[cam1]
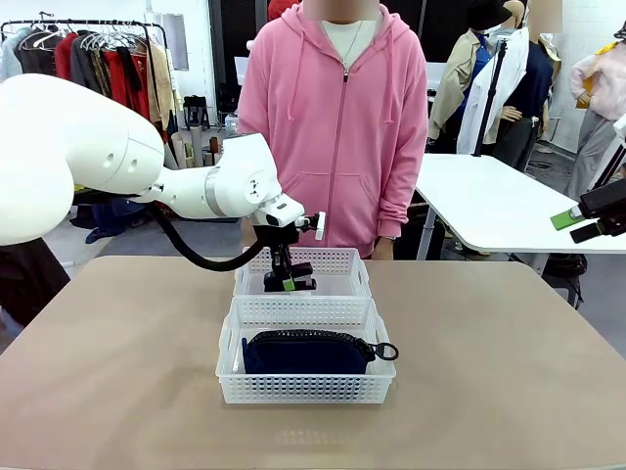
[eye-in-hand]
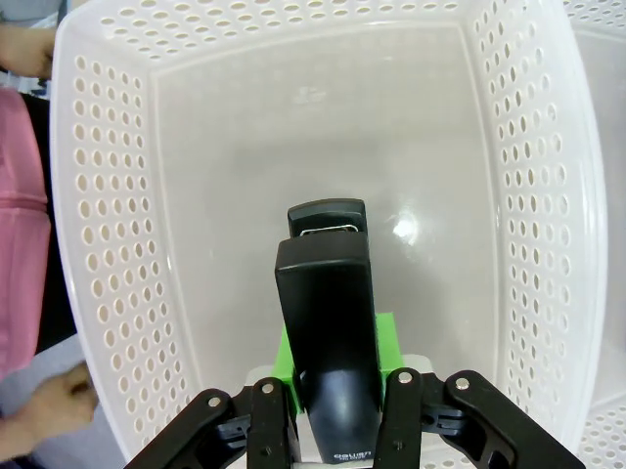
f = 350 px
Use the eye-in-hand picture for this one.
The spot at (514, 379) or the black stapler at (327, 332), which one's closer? black stapler at (327, 332)
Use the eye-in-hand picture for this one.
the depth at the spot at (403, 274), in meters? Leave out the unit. 0.183
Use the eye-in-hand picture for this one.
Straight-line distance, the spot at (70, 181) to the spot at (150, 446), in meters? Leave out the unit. 0.114
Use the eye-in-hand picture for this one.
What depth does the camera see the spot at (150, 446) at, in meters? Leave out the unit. 0.078
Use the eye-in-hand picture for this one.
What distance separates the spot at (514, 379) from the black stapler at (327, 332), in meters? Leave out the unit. 0.138
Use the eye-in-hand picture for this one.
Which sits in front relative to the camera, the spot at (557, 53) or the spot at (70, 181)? spot at (557, 53)
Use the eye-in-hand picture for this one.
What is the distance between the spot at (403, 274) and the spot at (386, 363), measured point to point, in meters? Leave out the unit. 0.076
